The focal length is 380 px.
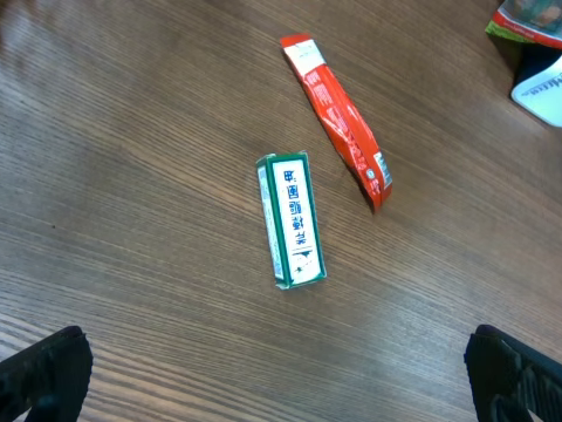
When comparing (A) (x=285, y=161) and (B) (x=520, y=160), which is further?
(B) (x=520, y=160)

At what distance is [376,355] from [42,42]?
1.125 feet

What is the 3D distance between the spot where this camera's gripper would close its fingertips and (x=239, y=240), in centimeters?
19.6

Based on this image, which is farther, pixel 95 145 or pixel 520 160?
pixel 520 160

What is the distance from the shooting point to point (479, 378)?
90mm

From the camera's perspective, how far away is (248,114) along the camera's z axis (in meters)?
0.294

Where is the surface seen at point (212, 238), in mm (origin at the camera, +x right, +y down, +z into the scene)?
(-51, 20, 281)

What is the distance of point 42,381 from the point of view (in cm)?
7.7

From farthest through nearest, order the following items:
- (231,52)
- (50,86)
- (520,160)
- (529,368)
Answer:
(520,160) → (231,52) → (50,86) → (529,368)

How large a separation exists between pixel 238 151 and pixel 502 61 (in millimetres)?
296

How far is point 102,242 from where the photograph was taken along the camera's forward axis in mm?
257

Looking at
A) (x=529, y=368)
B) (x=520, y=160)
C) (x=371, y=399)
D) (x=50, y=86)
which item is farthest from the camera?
(x=520, y=160)

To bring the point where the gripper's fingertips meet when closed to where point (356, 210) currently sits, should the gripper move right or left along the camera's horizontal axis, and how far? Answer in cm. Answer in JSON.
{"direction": "right", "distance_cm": 6.5}

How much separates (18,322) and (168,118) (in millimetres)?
166

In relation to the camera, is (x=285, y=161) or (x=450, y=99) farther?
(x=450, y=99)

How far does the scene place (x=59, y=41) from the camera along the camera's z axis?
25.3 cm

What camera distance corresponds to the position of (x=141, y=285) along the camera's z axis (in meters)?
0.264

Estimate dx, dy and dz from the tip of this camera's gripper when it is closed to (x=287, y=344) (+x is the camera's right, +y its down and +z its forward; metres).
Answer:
(0.006, 0.070, 0.202)

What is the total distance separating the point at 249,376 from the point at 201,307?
65 mm

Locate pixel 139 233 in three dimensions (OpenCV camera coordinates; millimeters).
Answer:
(-99, 16, 265)

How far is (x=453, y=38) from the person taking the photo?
366 mm

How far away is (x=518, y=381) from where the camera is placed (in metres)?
0.075

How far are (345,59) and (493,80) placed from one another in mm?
168

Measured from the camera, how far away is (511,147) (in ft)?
1.259

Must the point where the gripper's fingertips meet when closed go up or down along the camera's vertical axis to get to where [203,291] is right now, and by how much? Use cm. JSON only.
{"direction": "down", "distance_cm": 2.5}

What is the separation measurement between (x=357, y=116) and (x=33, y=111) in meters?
0.231

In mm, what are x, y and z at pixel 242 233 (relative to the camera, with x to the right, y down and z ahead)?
(-29, 17, 289)
